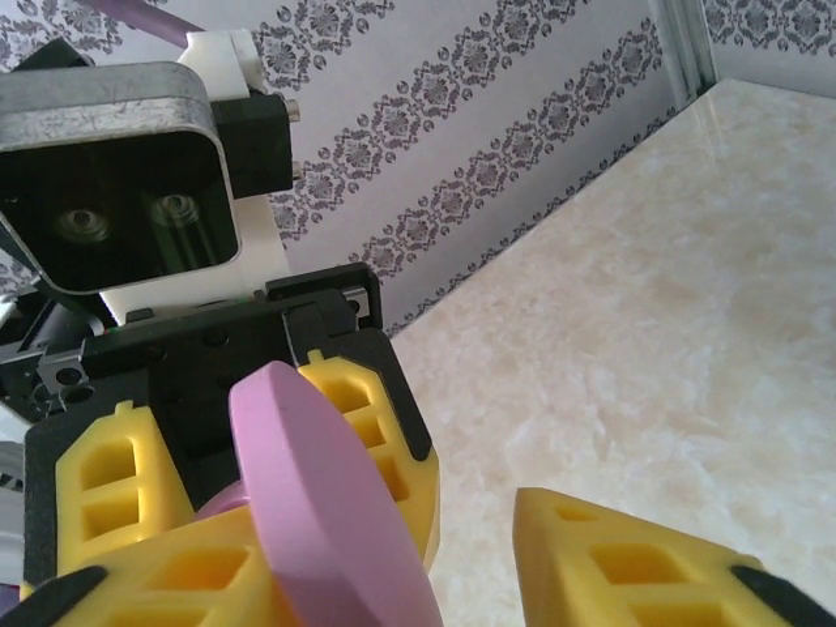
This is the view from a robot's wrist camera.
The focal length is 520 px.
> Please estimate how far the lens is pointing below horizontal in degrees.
36°
